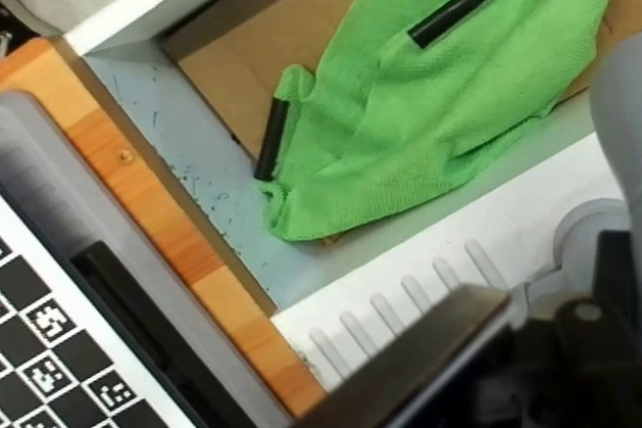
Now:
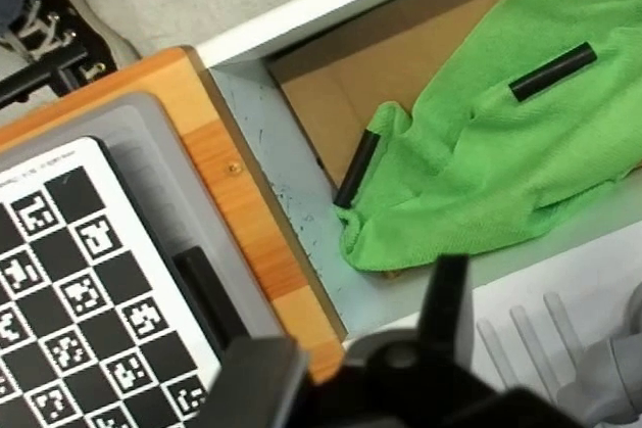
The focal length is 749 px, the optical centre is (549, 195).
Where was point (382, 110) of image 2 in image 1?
[286, 75]
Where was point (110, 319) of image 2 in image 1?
[16, 325]
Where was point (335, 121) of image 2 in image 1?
[242, 92]
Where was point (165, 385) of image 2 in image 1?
[86, 384]
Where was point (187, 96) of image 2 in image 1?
[62, 88]
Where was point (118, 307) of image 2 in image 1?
[22, 313]
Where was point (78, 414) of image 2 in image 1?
[5, 422]
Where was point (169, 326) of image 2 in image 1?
[77, 325]
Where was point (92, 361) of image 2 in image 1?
[8, 369]
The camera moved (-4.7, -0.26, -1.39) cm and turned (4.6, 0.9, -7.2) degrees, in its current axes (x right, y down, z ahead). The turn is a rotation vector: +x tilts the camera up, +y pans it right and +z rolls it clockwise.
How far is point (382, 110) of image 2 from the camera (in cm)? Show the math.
In image 1: (286, 75)
Lens distortion: small
Corrected for the turn = (286, 75) rotated by (-4.6, -0.9, 7.2) degrees = (289, 103)
Shift in x = 289 - 382 = -93 px
Pixels from centre = 289 - 549 = -260 px
Depth = (focal length * move right - pixels from centre * move ahead) / shift = (749 * (-4.7) - (-260) * (-1.39)) / (-93) = (-3520.3 - 361.4) / (-93) = -3881.7 / (-93) = 41.7 cm
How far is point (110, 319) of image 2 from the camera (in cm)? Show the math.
In image 1: (16, 325)
Lens distortion: small
Corrected for the turn = (16, 325) rotated by (-4.6, -0.9, 7.2) degrees = (-26, 319)
Shift in x = -26 - 110 = -136 px
Pixels from centre = -26 - 549 = -575 px
Depth = (focal length * move right - pixels from centre * move ahead) / shift = (749 * (-4.7) - (-575) * (-1.39)) / (-136) = (-3520.3 - 799.25) / (-136) = -4319.55 / (-136) = 31.8 cm
